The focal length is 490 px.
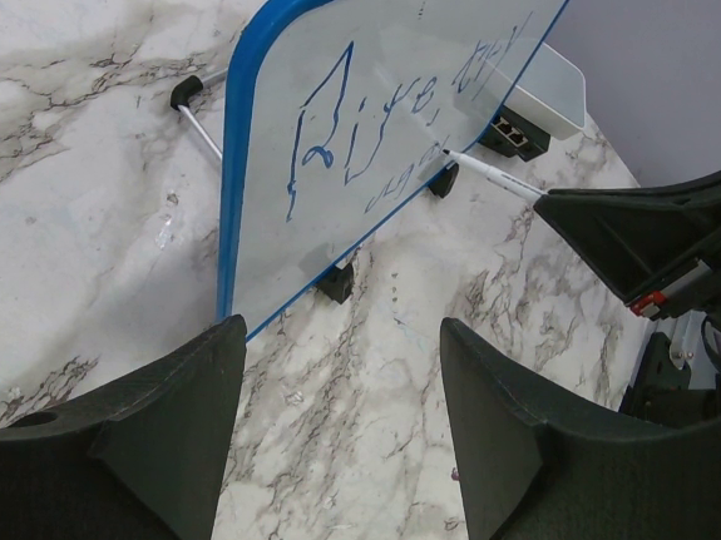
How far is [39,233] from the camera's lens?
257 millimetres

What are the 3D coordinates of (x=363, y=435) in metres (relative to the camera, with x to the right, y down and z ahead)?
(0.002, 0.111, 0.330)

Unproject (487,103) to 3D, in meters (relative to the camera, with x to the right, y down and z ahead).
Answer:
(0.087, -0.115, 0.336)

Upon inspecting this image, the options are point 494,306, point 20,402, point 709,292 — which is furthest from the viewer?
point 494,306

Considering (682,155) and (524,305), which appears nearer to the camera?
(524,305)

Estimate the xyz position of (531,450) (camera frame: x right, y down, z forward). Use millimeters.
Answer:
(24, 26, 69)

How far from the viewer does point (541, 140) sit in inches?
16.87

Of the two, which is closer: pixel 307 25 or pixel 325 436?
pixel 307 25

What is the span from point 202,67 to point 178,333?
0.180 m

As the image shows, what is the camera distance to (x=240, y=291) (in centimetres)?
21.8

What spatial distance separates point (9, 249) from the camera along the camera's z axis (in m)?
0.249

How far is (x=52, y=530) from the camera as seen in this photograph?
0.061 metres

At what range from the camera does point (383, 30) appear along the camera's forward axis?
0.152 meters

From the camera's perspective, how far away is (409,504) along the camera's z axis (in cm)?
33.7

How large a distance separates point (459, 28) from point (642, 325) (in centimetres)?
46.5

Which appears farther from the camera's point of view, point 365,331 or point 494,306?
point 494,306

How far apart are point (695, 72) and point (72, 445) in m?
0.665

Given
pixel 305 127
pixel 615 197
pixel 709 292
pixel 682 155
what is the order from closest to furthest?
pixel 305 127 → pixel 709 292 → pixel 615 197 → pixel 682 155

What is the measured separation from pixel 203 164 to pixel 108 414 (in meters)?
0.260

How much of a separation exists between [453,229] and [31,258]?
0.300 m

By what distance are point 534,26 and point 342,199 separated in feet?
0.551

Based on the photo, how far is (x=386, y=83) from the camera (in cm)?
18.2

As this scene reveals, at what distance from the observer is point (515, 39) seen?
28.0 centimetres
